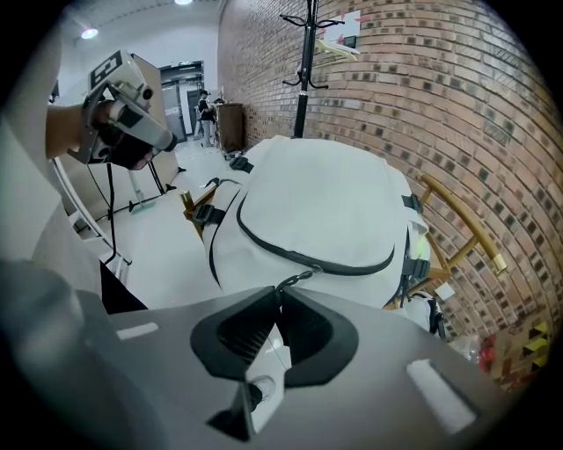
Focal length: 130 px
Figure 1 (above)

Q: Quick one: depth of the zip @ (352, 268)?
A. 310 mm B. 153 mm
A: B. 153 mm
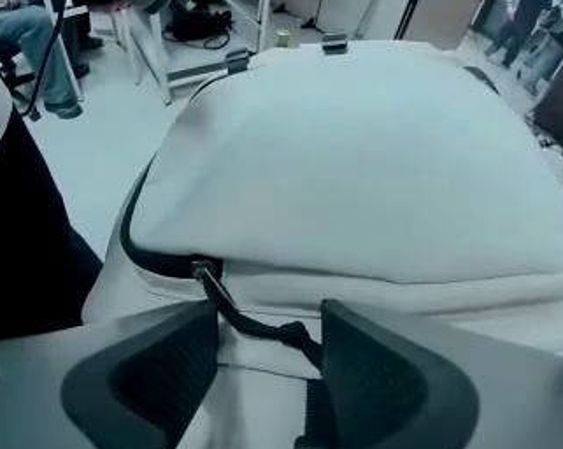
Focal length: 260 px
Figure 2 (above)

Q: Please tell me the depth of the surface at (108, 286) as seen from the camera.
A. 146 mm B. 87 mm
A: A. 146 mm
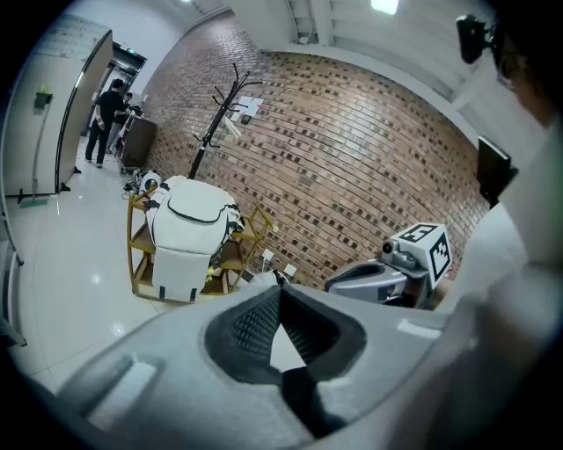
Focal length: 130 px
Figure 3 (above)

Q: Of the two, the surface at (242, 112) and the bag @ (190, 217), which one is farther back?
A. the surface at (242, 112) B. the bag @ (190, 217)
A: A. the surface at (242, 112)
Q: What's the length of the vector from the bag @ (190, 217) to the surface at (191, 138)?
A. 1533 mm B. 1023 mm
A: A. 1533 mm
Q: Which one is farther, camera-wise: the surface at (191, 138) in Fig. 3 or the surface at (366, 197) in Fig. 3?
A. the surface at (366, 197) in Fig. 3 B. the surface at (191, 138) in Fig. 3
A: B. the surface at (191, 138) in Fig. 3
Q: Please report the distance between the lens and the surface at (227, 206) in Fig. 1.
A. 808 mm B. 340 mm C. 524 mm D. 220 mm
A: D. 220 mm
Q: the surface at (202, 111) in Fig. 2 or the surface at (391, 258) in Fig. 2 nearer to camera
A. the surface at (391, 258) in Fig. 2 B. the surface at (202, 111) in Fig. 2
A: A. the surface at (391, 258) in Fig. 2
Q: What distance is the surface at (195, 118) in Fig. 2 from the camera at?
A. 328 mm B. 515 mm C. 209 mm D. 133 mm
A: C. 209 mm
